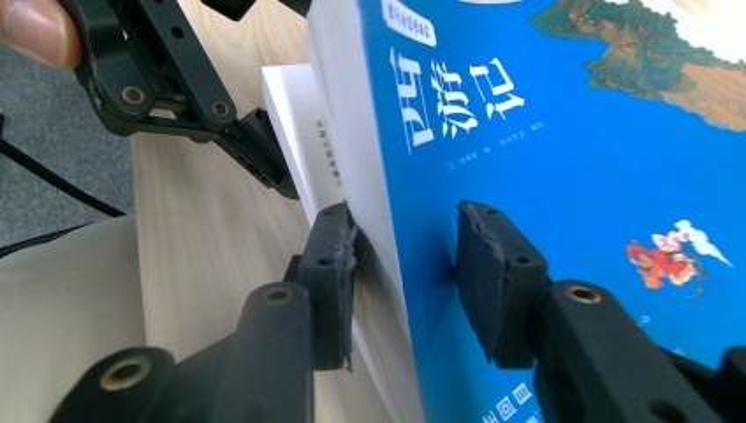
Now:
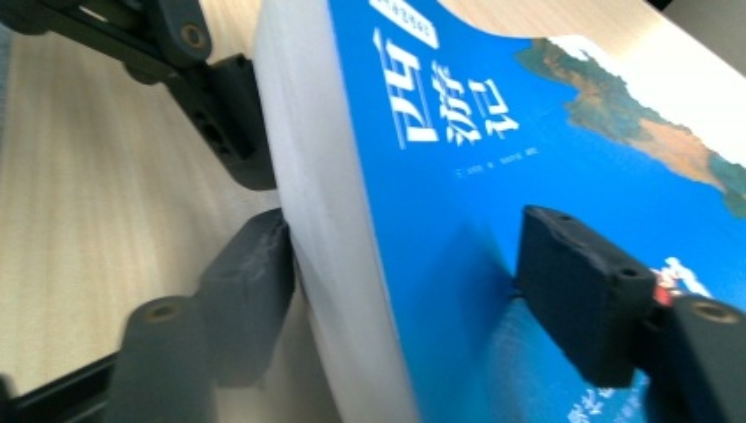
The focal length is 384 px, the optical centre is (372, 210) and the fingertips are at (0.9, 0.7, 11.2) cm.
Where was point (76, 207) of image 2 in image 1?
[183, 234]
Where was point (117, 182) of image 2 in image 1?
[205, 212]
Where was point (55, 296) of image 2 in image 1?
[179, 298]
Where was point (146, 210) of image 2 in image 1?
[227, 231]
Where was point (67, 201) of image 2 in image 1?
[177, 231]
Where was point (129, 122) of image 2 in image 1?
[208, 163]
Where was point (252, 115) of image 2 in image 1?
[274, 151]
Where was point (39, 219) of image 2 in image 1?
[163, 246]
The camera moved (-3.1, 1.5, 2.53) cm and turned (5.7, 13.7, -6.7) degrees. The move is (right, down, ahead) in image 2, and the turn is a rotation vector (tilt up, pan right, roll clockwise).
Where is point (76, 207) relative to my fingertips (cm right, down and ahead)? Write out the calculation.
In image 1: (183, 234)
Lens distortion: small
Corrected for the turn = (183, 234) rotated by (-5.7, -13.7, 6.7) degrees = (44, 248)
Shift in y = 248 - 207 = 41 px
Pixels from centre = 248 - 210 = 38 px
Depth = (focal length × move down - pixels from centre × move ahead) / shift = (384 × 1.5 - 38 × 2.53) / 41 = (576 - 96.14) / 41 = 479.86 / 41 = 11.7 cm
Right of the camera = (x - centre x) × depth / focal length = (76 - 372) × 11.7 / 384 = -9.0 cm
Down from the camera = (y - centre y) × depth / focal length = (207 - 210) × 11.7 / 384 = -0.1 cm
Offset = (right, down, depth) - fingertips = (-9.0, -0.1, 11.7) - (0.9, 0.7, 11.2) = (-9.9, -0.8, 0.5) cm
Is that point where the fingertips would close? no
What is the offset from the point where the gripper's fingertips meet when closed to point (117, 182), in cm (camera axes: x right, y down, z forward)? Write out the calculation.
In image 1: (205, 212)
Lens distortion: small
Corrected for the turn = (205, 212) rotated by (-5.7, -13.7, 6.7) degrees = (79, 225)
Shift in y = 225 - 182 = 43 px
Pixels from centre = 225 - 210 = 15 px
Depth = (focal length × move down - pixels from centre × move ahead) / shift = (384 × 1.5 - 15 × 2.53) / 43 = (576 - 37.95) / 43 = 538.05 / 43 = 12.5 cm
Right of the camera = (x - centre x) × depth / focal length = (117 - 372) × 12.5 / 384 = -8.3 cm
Down from the camera = (y - centre y) × depth / focal length = (182 - 210) × 12.5 / 384 = -0.9 cm
Offset = (right, down, depth) - fingertips = (-8.3, -0.9, 12.5) - (0.9, 0.7, 11.2) = (-9.2, -1.6, 1.3) cm
Is that point where the fingertips would close? no
